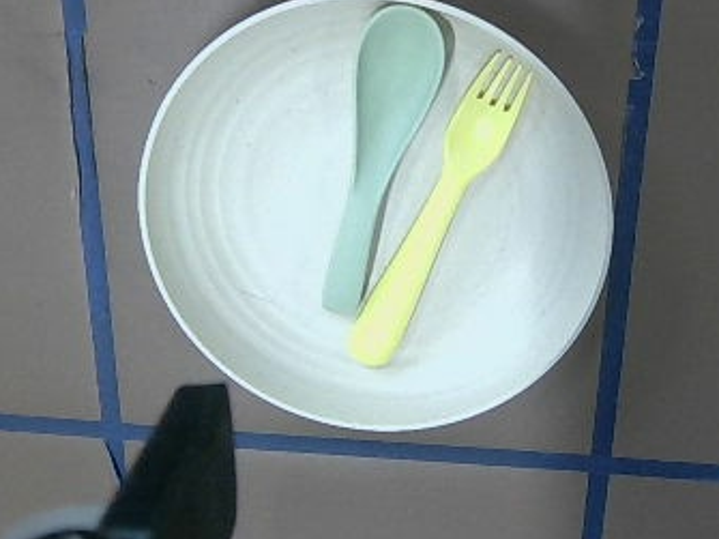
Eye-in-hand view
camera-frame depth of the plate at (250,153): 431 millimetres
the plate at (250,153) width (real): 195 millimetres
